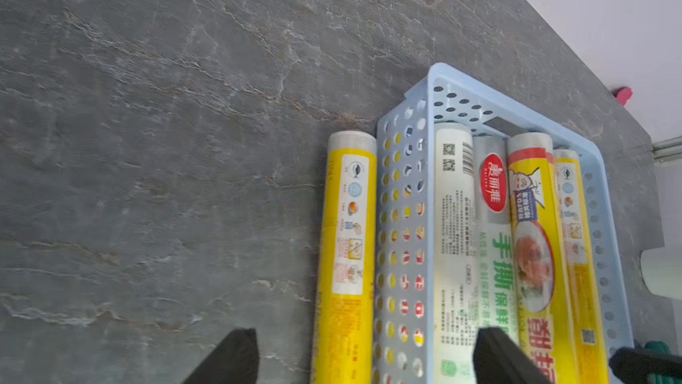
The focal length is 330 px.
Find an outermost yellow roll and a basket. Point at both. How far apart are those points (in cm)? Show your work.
Outermost yellow roll: pixel (342, 345), depth ≈ 20.1 cm
Basket: pixel (448, 97), depth ≈ 26.9 cm
Difference across the image ≈ 17.7 cm
Depth difference = 26.9 - 20.1 = 6.8 cm
Total distance = √(difference across the image² + depth difference²) = √(17.7² + 6.8²) = 19.0 cm
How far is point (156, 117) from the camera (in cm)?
20.9
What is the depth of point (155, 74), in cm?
21.4
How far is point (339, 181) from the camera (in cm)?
23.2
